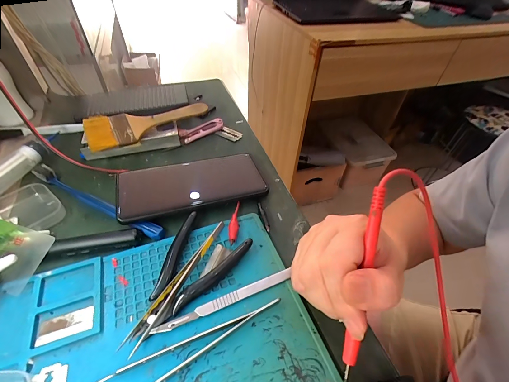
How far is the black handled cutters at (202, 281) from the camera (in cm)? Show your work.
Edge pixels: (221, 226), (144, 324)
Physical size across the line of sight ≈ 11.3 cm
Apparent size = sqrt((221 - 144)^2 + (324 - 226)^2) = 125 px
Focal length ≈ 260 px
Distance = focal length * physical size / apparent size = 260 * 11.3 / 125 = 23.5 cm
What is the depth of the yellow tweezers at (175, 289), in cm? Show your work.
Edge pixels: (220, 222), (120, 348)
Physical size across the line of sight ≈ 14.5 cm
Apparent size = sqrt((220 - 120)^2 + (348 - 222)^2) = 161 px
Distance = focal length * physical size / apparent size = 260 * 14.5 / 161 = 23.4 cm
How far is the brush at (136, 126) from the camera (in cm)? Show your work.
Edge pixels: (83, 131), (208, 109)
Physical size across the line of sight ≈ 17.6 cm
Apparent size = sqrt((208 - 83)^2 + (131 - 109)^2) = 127 px
Distance = focal length * physical size / apparent size = 260 * 17.6 / 127 = 36.0 cm
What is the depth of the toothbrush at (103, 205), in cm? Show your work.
Edge pixels: (34, 168), (164, 237)
Physical size across the line of sight ≈ 16.2 cm
Apparent size = sqrt((164 - 34)^2 + (237 - 168)^2) = 147 px
Distance = focal length * physical size / apparent size = 260 * 16.2 / 147 = 28.7 cm
